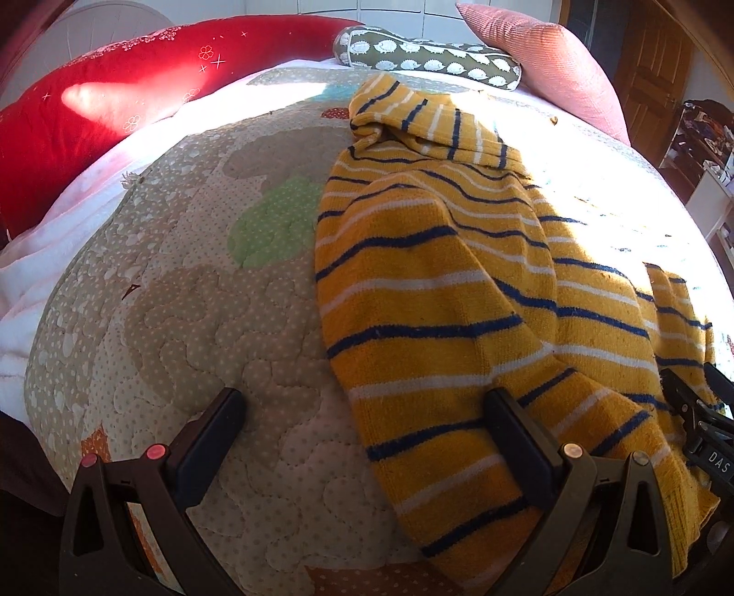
Camera-to-surface at (374, 375) range? Use centimetres.
=> Roughly 9.3 cm
Tell me how far it is between the small yellow sweater located at (459, 294) and the surface at (558, 404). Use centimetres.
=> Roughly 6.2 cm
Find a quilted bedcover and give the pixel.
=> (193, 294)
